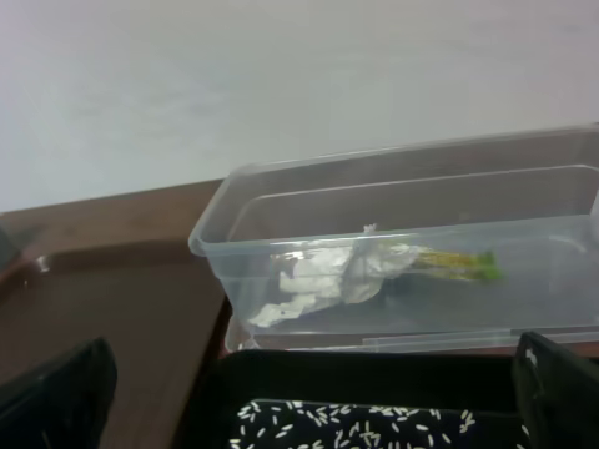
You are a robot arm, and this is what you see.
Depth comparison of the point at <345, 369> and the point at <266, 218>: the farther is the point at <266, 218>.
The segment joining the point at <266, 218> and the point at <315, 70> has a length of twenty-six centimetres.
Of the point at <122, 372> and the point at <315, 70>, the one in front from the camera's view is the point at <122, 372>.
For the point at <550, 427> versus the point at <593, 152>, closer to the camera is the point at <550, 427>.
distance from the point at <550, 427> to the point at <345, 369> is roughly nineteen centimetres
